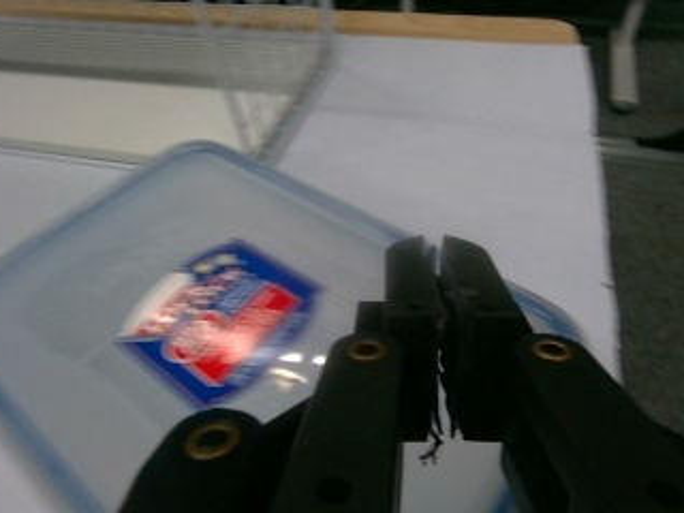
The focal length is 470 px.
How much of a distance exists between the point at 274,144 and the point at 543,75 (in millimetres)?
211

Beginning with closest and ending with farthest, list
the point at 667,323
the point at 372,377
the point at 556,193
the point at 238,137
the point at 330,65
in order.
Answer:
1. the point at 372,377
2. the point at 556,193
3. the point at 238,137
4. the point at 330,65
5. the point at 667,323

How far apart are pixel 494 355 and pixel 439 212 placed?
0.196 meters

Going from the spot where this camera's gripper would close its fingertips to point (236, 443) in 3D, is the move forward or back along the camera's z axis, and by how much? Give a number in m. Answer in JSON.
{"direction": "back", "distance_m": 0.053}

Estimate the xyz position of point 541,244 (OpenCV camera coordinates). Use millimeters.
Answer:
(107, -6, 240)

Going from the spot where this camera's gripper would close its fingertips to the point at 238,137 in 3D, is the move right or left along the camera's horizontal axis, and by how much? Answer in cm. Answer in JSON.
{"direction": "left", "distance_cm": 8.6}

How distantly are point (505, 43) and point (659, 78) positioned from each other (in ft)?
4.393

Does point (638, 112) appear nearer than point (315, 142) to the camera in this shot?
No

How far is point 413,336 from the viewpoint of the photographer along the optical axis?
0.256 feet

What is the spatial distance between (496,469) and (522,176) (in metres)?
0.174

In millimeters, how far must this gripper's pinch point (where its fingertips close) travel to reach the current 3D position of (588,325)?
138

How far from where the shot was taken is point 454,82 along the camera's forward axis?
34.9cm

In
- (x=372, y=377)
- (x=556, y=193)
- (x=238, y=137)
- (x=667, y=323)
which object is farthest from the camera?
(x=667, y=323)

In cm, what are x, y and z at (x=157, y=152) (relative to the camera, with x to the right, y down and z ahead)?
(-11.8, -6.7, 31.1)

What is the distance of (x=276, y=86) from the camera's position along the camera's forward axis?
34.4 centimetres

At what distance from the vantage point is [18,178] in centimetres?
33.5

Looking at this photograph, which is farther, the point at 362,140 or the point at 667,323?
the point at 667,323

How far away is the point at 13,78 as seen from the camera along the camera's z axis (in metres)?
0.399

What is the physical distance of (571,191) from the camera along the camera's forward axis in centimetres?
26.2

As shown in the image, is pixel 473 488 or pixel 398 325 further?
pixel 473 488

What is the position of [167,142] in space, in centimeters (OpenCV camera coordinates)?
(-11.3, -7.5, 31.7)

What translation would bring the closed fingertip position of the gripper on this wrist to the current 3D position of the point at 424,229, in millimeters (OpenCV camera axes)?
(27, -21, 147)

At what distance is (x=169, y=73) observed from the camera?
0.374m

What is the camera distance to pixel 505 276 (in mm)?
230

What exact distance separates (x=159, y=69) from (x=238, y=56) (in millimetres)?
62

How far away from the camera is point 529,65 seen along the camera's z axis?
1.158 feet

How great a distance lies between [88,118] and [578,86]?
0.356 m
